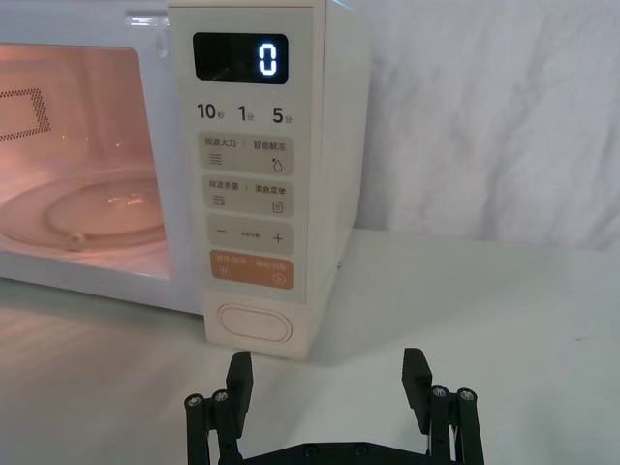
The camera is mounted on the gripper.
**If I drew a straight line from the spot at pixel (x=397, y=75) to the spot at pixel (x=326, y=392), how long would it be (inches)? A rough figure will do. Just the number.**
16

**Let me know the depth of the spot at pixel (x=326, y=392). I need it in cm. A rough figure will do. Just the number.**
28

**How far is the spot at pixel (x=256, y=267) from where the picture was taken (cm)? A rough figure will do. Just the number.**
25

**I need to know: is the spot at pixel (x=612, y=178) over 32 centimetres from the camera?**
Yes

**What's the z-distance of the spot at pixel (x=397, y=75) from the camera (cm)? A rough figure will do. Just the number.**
50

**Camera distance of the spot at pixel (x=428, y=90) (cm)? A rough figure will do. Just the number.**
51

